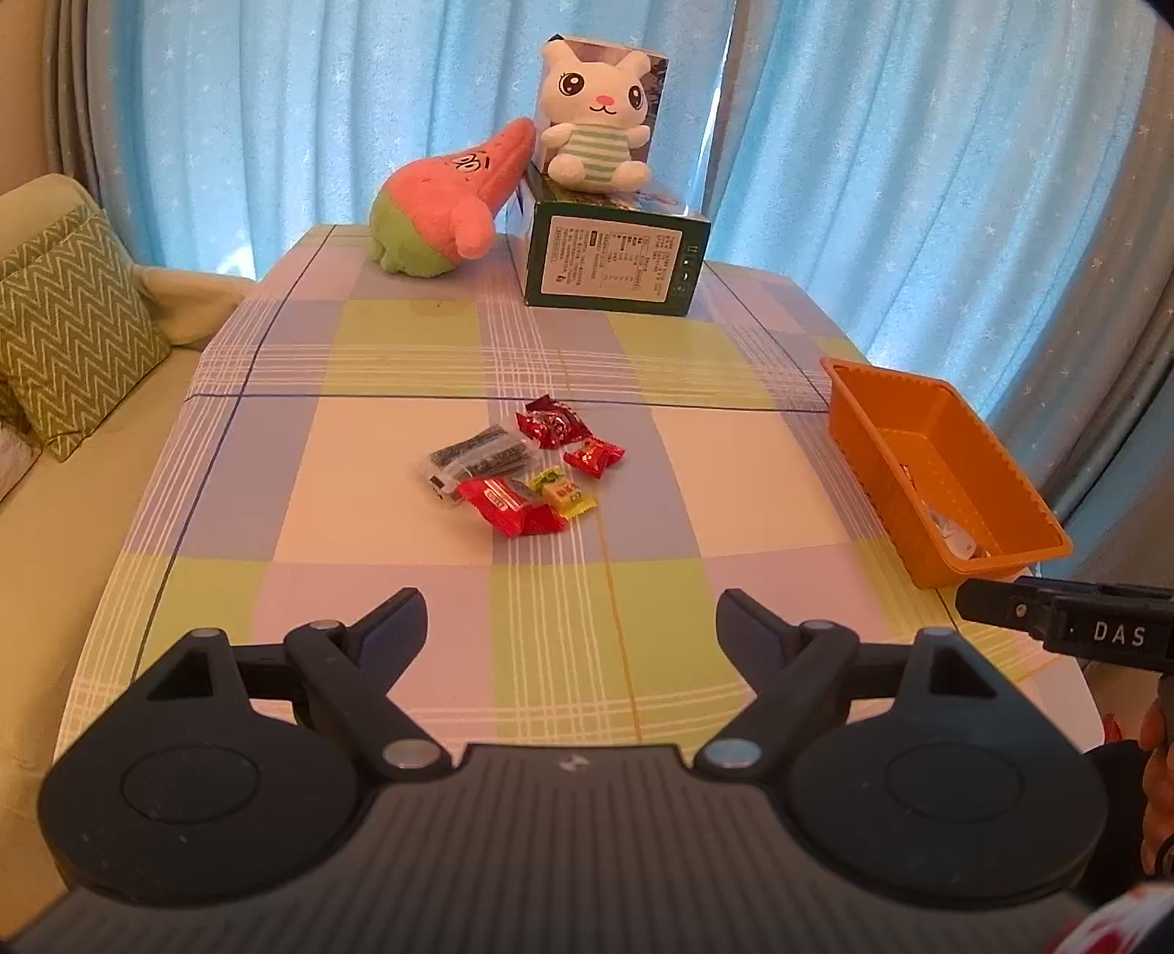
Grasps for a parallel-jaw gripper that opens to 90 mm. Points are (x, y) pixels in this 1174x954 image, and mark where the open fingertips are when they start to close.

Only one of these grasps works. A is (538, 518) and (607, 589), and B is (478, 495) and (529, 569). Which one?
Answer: B

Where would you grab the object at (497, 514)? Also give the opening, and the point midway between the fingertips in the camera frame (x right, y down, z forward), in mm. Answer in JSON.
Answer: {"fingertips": [[451, 502], [560, 528]], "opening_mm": 77, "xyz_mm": [-46, 35, 367]}

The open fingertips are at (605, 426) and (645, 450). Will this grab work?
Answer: No

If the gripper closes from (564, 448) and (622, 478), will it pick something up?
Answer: Yes

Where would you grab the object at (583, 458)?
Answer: [[573, 446], [619, 476]]

